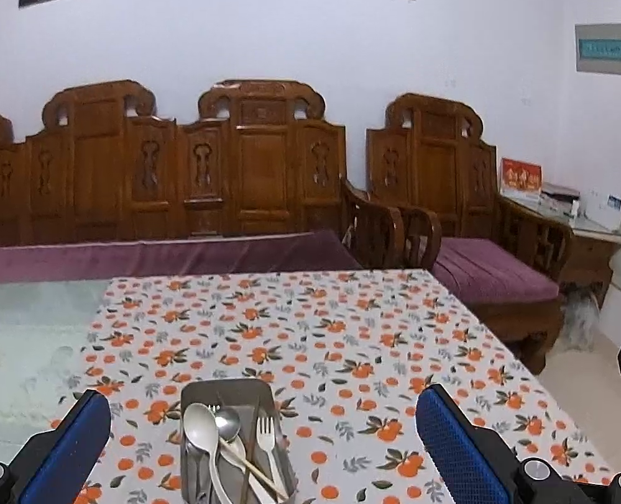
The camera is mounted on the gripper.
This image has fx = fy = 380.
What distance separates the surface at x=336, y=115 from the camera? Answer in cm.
159.9 cm
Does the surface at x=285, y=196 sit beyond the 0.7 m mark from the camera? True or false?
true
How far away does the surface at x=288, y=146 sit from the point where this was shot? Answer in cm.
154.9 cm
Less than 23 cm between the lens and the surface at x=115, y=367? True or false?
false
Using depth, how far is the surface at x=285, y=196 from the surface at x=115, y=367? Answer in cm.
111.2 cm
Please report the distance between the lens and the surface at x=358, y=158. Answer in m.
1.673 m
